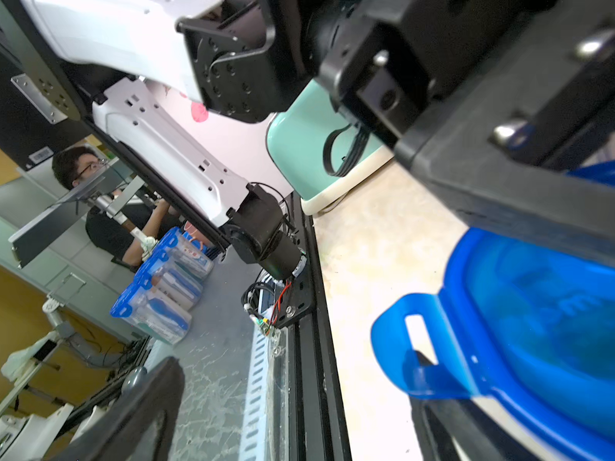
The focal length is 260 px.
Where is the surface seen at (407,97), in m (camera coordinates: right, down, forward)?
(0.032, -0.040, 0.083)

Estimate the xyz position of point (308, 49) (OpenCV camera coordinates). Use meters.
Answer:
(0.000, -0.106, 0.159)

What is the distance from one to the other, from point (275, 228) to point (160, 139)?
0.180 m

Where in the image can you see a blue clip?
[423, 351]

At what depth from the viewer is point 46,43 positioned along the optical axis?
0.750ft

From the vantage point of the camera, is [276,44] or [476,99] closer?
[476,99]

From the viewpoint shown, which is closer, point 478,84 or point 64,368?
point 478,84

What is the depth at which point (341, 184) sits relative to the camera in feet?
1.578

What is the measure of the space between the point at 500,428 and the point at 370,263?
0.926ft

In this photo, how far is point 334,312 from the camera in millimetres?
334

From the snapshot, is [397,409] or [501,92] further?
[397,409]

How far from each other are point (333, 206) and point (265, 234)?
0.624 feet

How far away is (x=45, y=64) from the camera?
0.236 meters

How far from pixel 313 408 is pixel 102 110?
1.242ft

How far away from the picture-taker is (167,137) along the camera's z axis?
303 millimetres

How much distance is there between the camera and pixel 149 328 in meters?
0.526

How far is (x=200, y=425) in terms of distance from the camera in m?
0.353

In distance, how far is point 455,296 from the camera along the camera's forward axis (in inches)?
3.82
